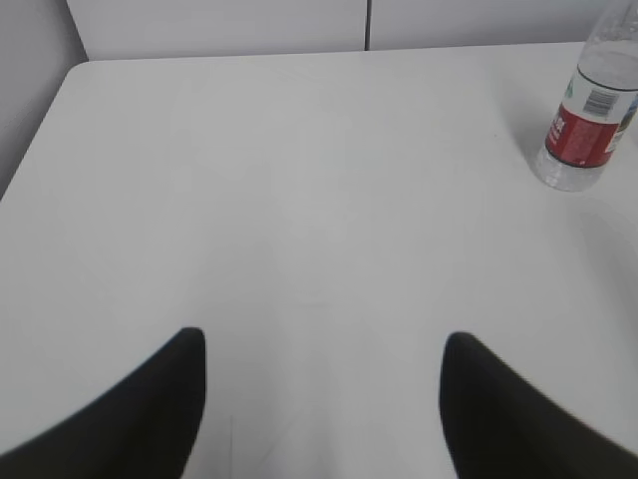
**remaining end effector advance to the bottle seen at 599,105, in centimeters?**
33.0

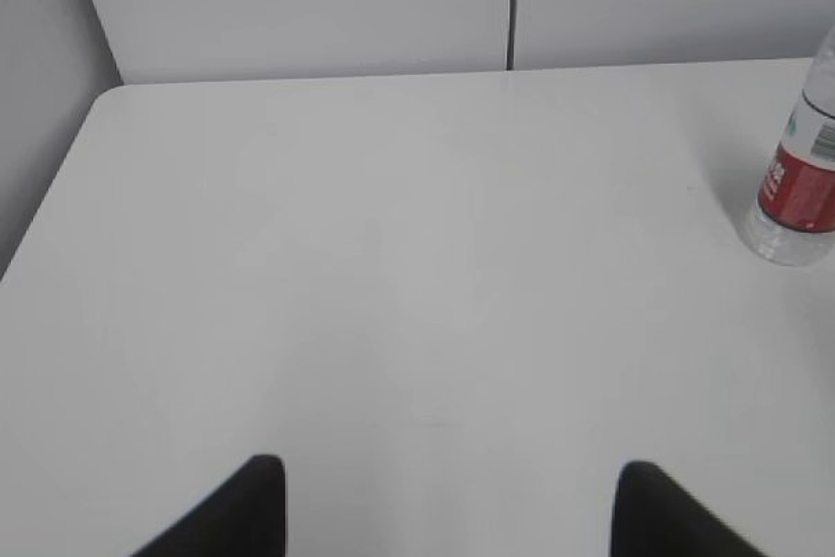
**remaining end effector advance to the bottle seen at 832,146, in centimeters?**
33.0

